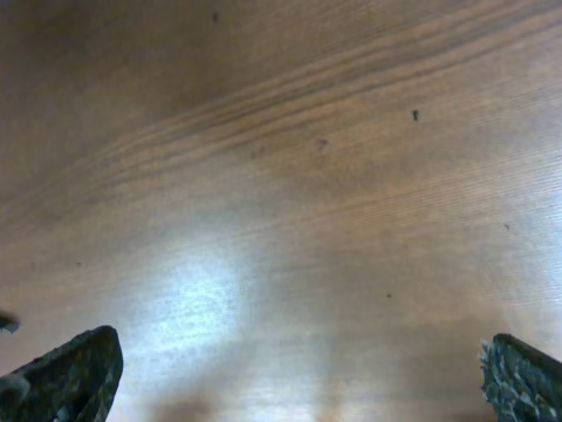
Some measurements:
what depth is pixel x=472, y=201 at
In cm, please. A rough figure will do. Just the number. 24
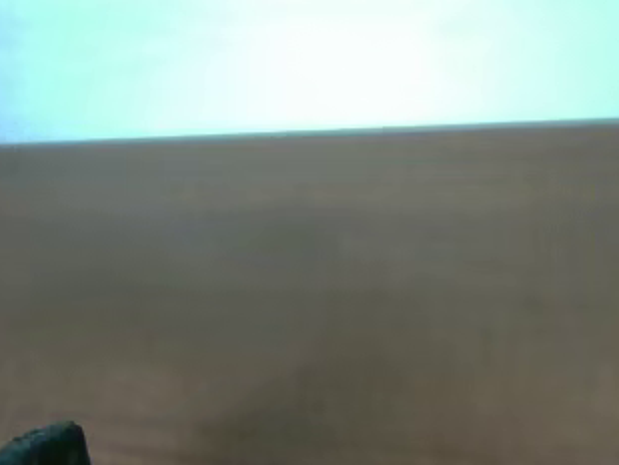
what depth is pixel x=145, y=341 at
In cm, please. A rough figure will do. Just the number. 45
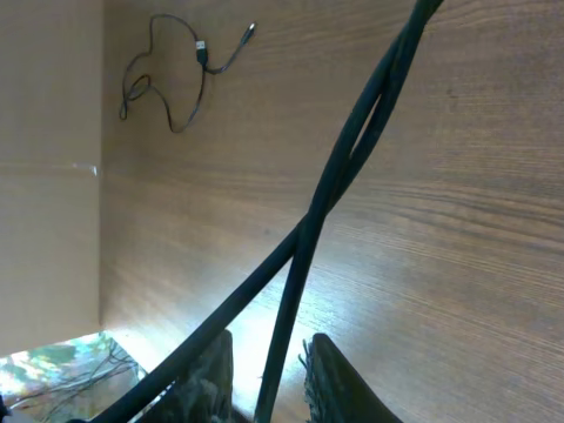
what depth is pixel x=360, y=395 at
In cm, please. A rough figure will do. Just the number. 6
